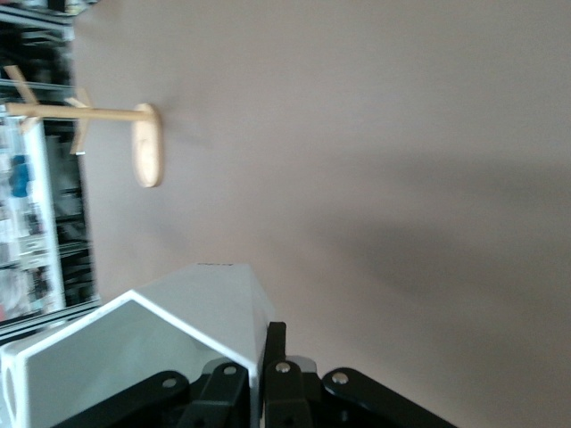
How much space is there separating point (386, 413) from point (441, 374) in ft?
1.218

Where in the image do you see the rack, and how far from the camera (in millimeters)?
(147, 147), 932 millimeters

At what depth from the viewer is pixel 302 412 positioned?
0.089m

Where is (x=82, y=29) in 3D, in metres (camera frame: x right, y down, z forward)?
(-0.744, -0.673, 1.238)

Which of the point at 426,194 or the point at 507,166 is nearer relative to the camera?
the point at 507,166

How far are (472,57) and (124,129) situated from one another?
1.016 metres

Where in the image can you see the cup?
(177, 330)

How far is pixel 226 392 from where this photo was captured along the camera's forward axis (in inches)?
4.02

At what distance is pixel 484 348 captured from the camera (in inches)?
14.25

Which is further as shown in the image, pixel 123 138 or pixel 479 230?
pixel 123 138

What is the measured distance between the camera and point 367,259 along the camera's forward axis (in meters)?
0.457

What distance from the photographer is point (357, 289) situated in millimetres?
476

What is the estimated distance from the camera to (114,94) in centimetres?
108.4

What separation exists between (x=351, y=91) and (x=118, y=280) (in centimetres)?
127.0

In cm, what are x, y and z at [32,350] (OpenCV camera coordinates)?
(-10.1, 5.4, 13.5)

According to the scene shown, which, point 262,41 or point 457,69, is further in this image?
point 262,41

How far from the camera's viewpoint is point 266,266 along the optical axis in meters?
0.626

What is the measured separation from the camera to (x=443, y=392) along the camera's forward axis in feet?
1.322

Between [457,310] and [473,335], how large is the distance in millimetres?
29
